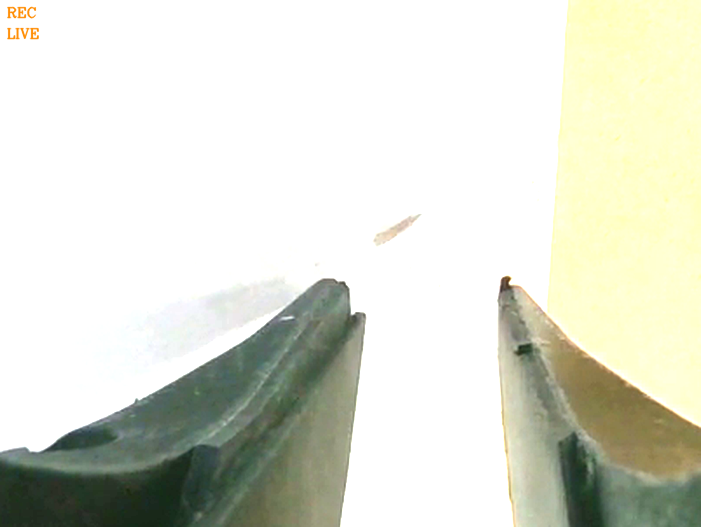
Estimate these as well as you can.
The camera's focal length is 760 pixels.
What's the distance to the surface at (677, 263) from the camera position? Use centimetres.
21.3 cm.
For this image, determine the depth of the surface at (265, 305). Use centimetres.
15.1 cm.
